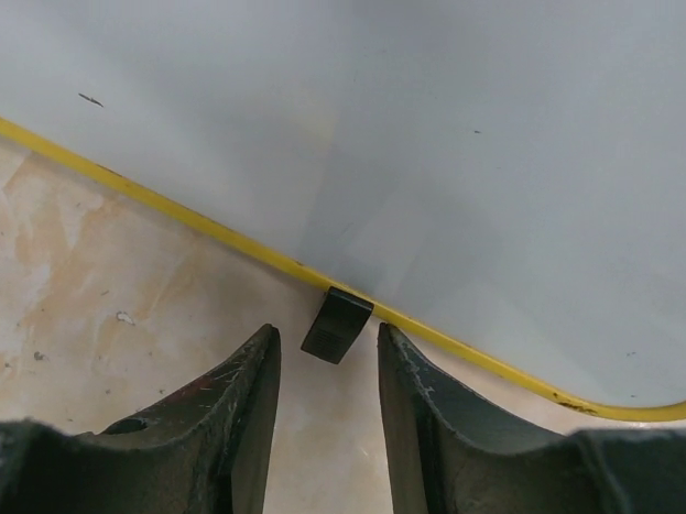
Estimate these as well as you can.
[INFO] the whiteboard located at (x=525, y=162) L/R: right
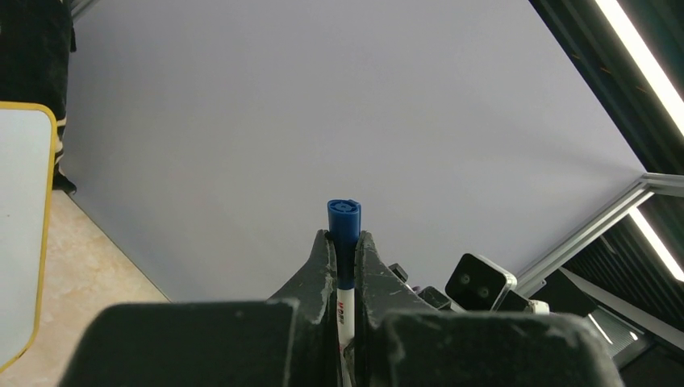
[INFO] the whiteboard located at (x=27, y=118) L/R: left
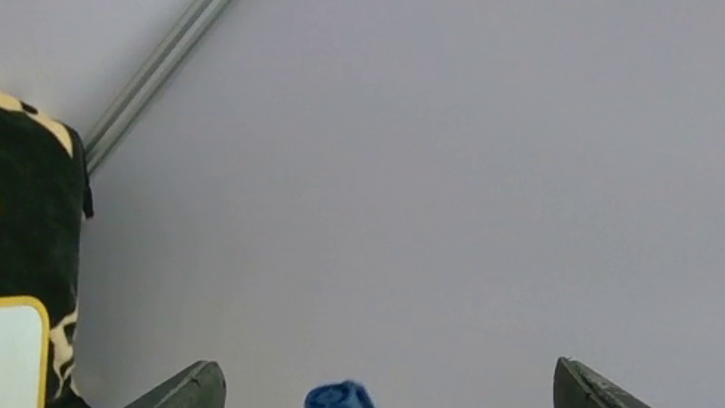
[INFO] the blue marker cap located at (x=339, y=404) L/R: left
